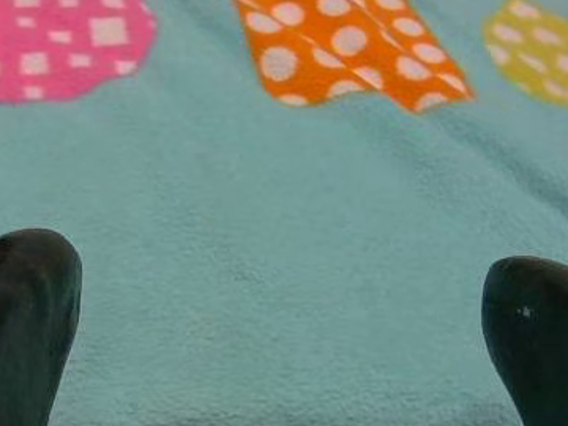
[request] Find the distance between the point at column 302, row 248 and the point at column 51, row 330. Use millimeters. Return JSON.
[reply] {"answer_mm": 176}
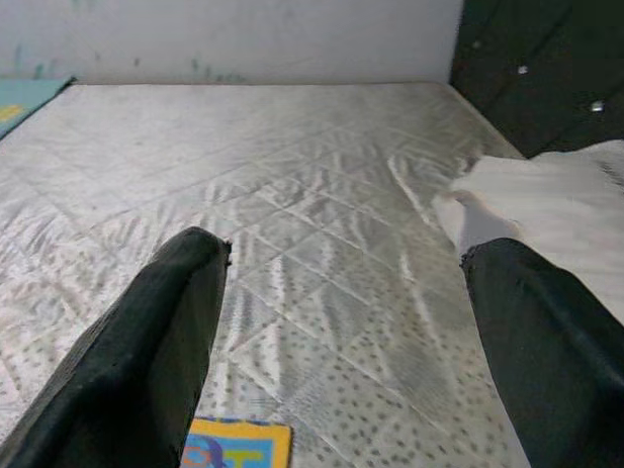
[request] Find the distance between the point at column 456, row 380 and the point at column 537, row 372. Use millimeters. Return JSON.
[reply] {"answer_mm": 480}
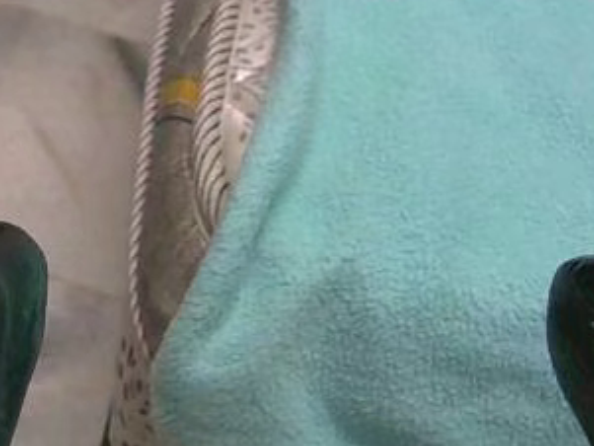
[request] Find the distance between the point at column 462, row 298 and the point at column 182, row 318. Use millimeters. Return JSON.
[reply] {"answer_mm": 79}
